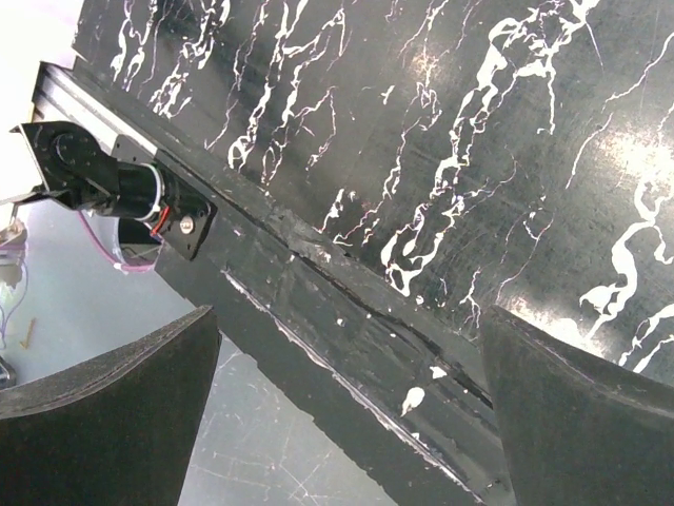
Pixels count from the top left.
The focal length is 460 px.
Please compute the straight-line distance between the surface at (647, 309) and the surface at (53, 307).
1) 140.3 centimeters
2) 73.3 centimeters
2)
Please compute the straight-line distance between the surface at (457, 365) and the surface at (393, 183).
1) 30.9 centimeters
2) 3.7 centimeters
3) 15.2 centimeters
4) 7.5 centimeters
3)
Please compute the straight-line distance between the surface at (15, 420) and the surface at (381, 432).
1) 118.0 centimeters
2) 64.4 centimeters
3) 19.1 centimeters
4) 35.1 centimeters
4)
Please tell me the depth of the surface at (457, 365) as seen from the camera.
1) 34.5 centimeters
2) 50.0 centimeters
1)
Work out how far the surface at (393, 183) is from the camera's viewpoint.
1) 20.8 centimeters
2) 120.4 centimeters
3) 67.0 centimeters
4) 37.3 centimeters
4)
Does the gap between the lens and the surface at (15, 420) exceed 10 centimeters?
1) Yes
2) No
2)
